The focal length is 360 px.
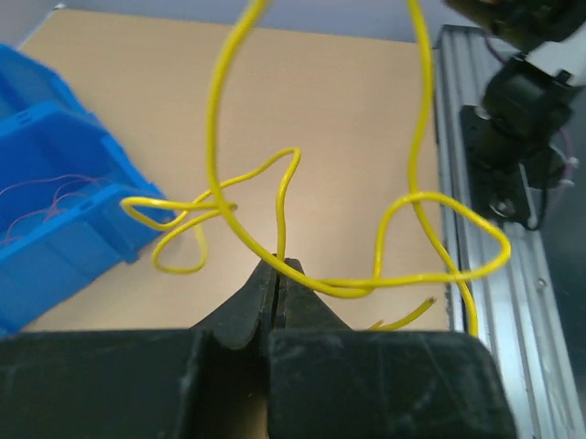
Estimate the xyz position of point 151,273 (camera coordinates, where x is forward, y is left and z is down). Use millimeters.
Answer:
(399, 161, 55)

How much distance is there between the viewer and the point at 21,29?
623 millimetres

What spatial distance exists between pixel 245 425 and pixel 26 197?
18.36 inches

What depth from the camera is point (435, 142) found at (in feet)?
1.677

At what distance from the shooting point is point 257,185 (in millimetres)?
466

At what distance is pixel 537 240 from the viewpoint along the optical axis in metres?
0.423

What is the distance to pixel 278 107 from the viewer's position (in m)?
0.544

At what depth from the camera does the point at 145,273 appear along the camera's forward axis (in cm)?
40.0

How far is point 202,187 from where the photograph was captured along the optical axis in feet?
1.518

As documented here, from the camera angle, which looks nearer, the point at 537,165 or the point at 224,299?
the point at 224,299

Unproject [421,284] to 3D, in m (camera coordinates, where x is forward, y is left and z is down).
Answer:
(0.397, -0.140, 0.067)

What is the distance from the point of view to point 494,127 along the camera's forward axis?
0.424m

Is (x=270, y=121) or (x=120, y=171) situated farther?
(x=270, y=121)

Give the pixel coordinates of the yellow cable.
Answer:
[212, 119]

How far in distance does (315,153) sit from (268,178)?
0.253ft

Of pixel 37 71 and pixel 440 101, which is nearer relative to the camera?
pixel 37 71

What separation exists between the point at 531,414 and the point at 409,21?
61.3cm

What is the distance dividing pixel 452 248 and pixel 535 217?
11.5cm
